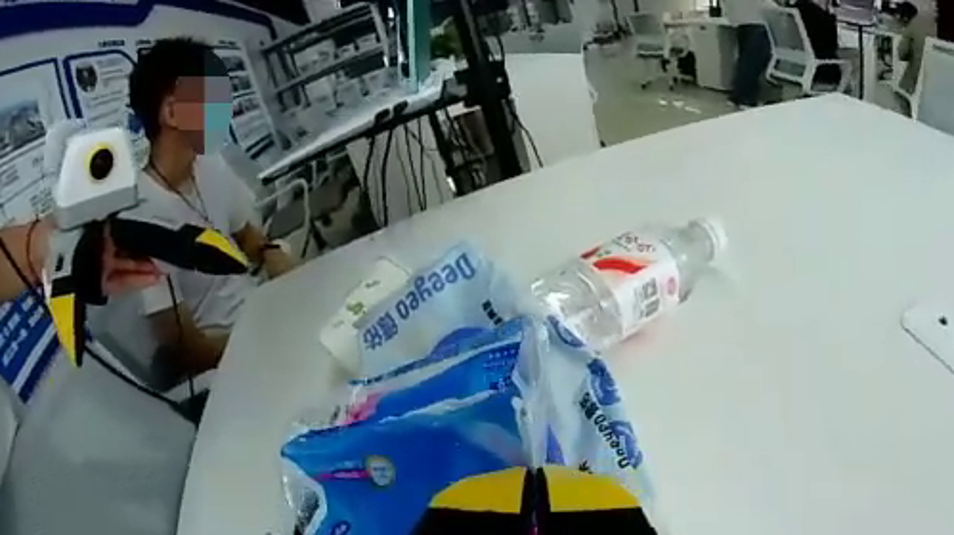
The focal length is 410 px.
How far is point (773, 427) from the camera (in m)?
0.180
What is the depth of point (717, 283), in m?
0.281
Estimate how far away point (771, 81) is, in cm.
218.6
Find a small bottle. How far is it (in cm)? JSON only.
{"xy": [629, 279], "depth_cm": 23.2}
